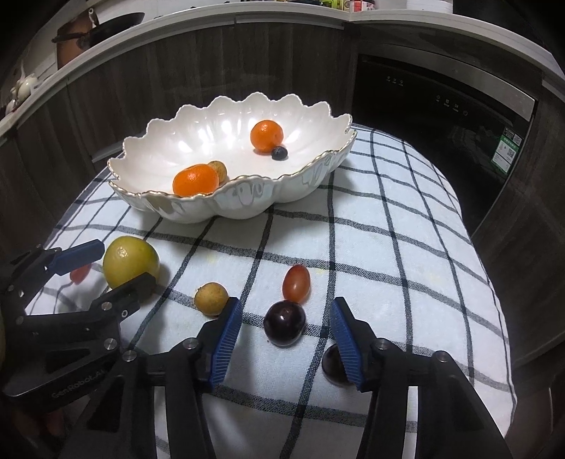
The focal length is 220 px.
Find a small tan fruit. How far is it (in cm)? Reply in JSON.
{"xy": [210, 298], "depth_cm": 13.1}
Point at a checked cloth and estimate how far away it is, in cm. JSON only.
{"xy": [381, 238], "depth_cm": 18.6}
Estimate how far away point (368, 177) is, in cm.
25.1
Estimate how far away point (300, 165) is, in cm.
25.3
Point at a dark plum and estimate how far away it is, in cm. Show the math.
Location: (285, 317)
Endpoints: (265, 314), (302, 331)
Apparent span = √((302 - 265)² + (331 - 314)²) = 41 px
True span ≈ 2.4 cm
Distance = focal length × true span / apparent span = 220 × 2.4 / 41 = 12.9 cm
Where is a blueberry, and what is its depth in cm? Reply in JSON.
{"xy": [279, 153], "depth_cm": 25.8}
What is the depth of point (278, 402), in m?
0.103
